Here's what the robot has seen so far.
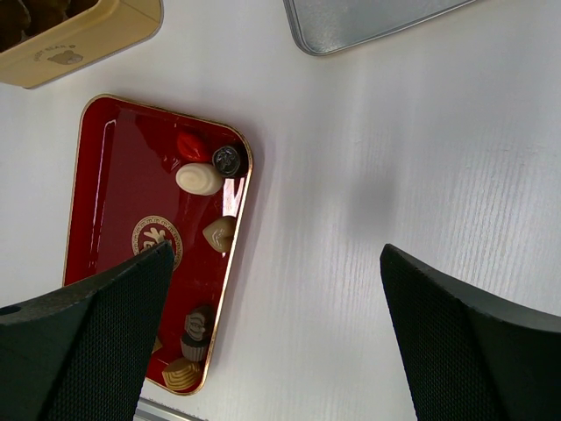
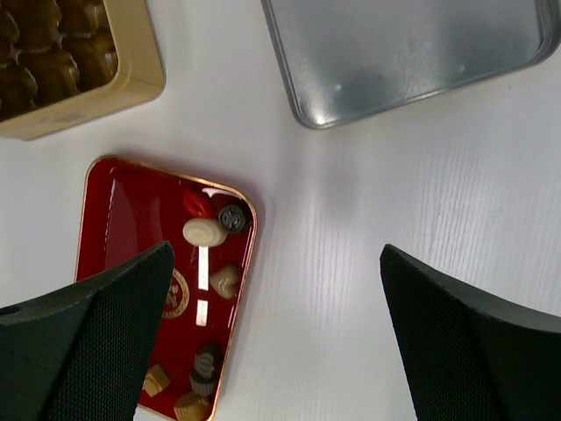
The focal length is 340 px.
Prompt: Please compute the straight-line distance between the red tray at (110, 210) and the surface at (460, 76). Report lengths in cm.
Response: Approx. 31.9 cm

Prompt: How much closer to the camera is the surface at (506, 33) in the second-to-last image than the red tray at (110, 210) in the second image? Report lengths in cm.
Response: 12.0 cm

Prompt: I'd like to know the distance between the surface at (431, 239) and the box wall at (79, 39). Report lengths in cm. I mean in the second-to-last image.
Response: Approx. 29.3 cm

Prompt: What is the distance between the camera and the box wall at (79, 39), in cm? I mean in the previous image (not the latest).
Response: Approx. 25.1 cm

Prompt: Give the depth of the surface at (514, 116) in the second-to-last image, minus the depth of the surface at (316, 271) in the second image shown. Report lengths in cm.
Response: -8.0 cm

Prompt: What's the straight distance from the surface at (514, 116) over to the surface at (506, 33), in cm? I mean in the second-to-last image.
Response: Approx. 5.0 cm

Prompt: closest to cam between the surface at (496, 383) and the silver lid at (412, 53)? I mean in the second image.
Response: The surface at (496, 383)

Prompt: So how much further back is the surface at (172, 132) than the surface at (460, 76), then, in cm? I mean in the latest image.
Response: Approx. 5.8 cm

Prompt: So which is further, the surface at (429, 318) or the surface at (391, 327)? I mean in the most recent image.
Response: The surface at (391, 327)

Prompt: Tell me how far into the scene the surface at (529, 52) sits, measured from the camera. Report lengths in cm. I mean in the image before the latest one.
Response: Approx. 20.5 cm

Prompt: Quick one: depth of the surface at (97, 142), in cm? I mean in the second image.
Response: Approx. 32.0 cm

